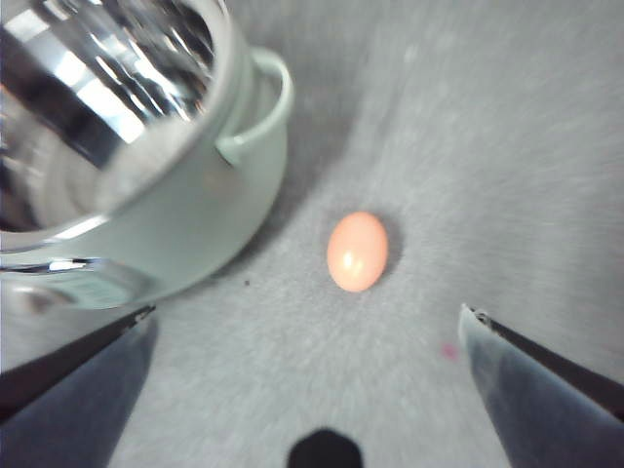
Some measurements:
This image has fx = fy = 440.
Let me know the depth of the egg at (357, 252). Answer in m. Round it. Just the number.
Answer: 0.30
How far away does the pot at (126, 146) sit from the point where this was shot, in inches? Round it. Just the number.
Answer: 16
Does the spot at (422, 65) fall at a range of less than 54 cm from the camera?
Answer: yep
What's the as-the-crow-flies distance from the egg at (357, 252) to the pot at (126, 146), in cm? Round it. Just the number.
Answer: 24
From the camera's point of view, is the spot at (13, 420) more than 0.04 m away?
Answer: yep
